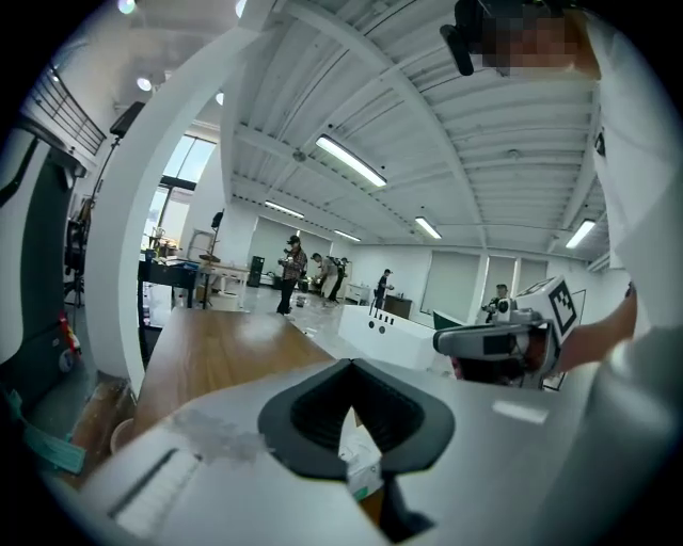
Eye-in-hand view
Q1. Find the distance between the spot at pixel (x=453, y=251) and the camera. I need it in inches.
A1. 164.3 in

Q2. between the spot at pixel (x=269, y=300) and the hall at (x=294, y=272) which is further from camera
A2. The spot at pixel (x=269, y=300)

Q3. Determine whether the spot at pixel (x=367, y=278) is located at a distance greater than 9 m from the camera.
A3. No

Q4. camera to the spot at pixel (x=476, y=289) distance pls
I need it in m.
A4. 3.644 m

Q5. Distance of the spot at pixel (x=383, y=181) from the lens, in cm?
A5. 214.0 cm

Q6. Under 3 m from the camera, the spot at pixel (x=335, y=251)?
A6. No

